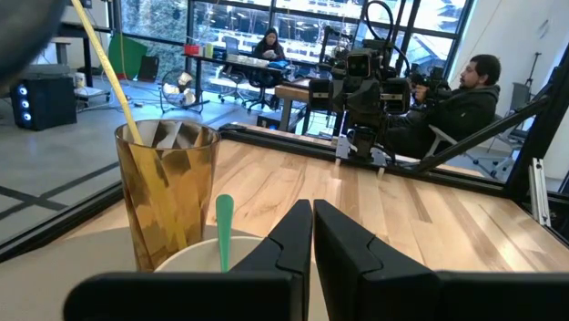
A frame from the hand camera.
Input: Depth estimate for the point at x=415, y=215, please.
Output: 21.5 inches
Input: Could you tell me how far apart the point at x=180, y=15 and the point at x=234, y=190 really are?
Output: 179.9 inches
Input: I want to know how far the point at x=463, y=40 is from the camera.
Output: 141.3 inches
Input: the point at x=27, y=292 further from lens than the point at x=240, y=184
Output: No
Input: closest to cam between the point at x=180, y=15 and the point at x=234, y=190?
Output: The point at x=234, y=190
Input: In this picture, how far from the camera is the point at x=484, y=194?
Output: 27.4 inches
